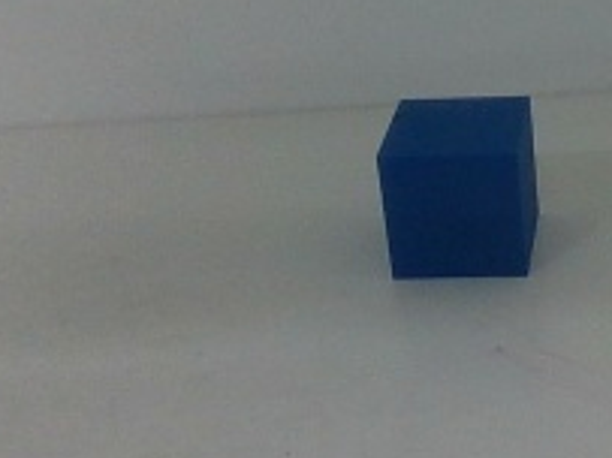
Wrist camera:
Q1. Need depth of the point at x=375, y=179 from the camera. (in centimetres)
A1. About 58.9 centimetres

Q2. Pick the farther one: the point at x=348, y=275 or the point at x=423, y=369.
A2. The point at x=348, y=275

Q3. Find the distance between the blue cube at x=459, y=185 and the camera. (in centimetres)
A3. About 47.3 centimetres

